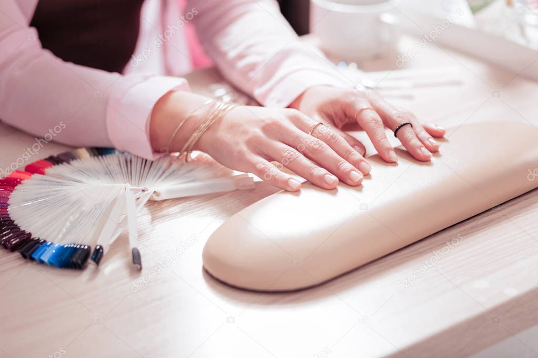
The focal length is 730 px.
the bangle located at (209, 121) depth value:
23.6 inches.
